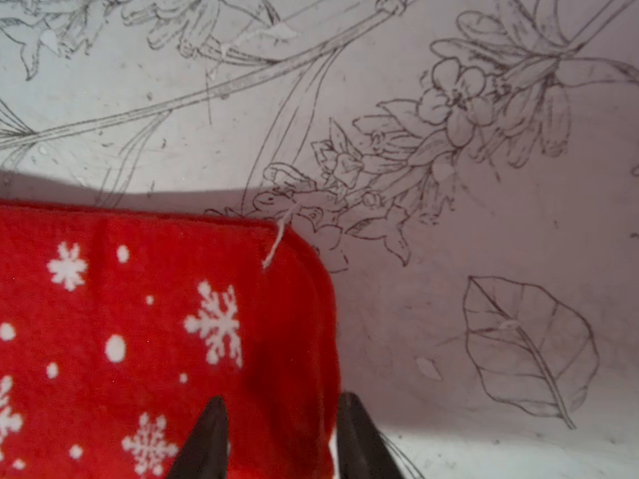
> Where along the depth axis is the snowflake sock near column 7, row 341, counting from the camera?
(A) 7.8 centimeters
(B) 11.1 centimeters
(B) 11.1 centimeters
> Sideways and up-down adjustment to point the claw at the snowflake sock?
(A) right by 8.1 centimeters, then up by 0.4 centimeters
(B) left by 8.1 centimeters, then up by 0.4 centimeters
(B) left by 8.1 centimeters, then up by 0.4 centimeters
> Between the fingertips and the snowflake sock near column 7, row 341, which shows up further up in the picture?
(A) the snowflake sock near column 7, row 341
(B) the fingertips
(A) the snowflake sock near column 7, row 341
